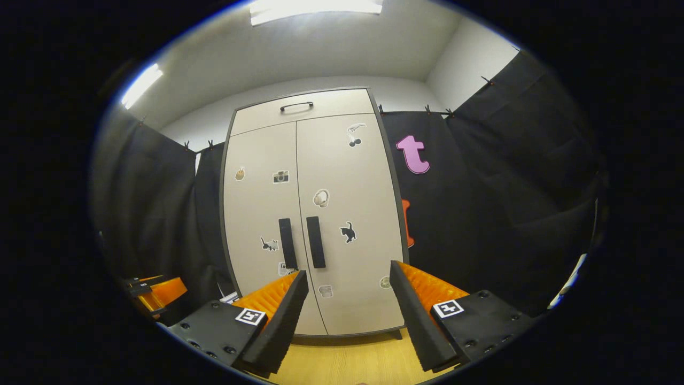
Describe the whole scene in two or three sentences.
A fisheye view shows a pale two-door cabinet with a drawer on top, dark handles and small stickers on its doors. Black cloth hangs on both sides, with a pink letter t on the right, and bright lights shine from the ceiling. Black and orange gripper fingers with square printed markers reach in from the bottom, over a yellowish wooden surface.
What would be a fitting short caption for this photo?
Gripper facing a sticker-covered cabinet
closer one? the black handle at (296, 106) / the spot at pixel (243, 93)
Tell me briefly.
The black handle at (296, 106), by the look of it.
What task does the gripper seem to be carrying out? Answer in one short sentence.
It seems to be approaching a closed cabinet, perhaps to open it.
